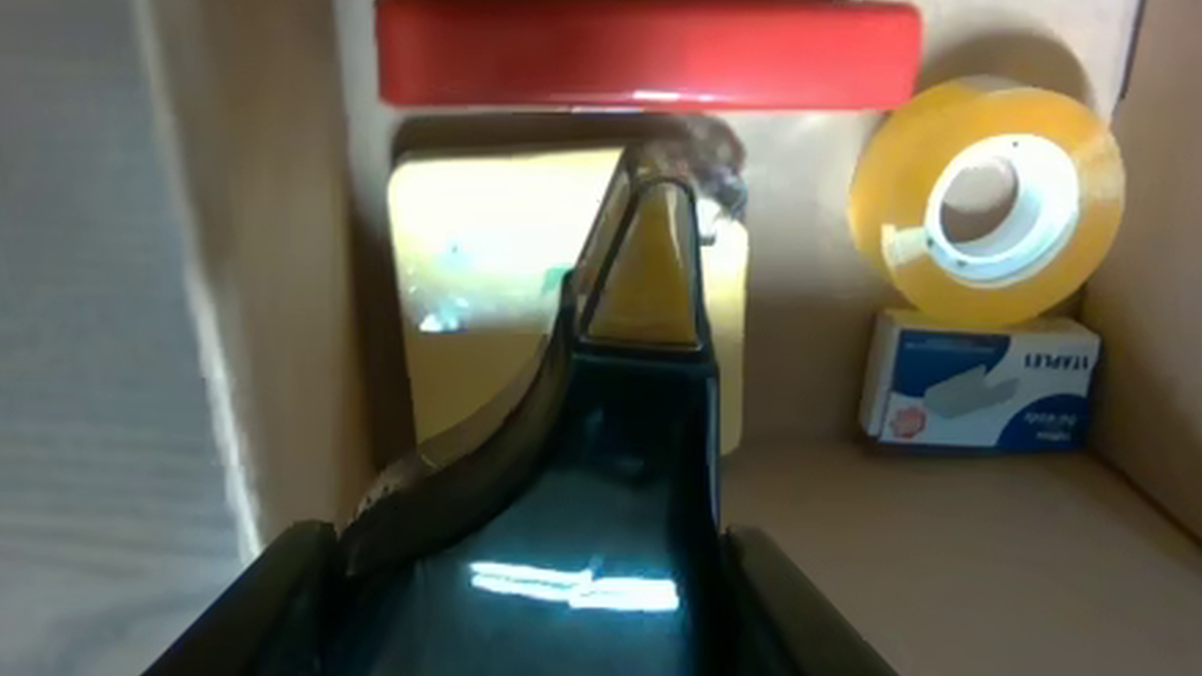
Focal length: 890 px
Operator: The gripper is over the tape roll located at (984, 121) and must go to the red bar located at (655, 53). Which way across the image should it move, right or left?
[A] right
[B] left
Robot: B
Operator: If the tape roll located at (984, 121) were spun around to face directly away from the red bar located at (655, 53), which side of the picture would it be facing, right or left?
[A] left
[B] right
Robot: B
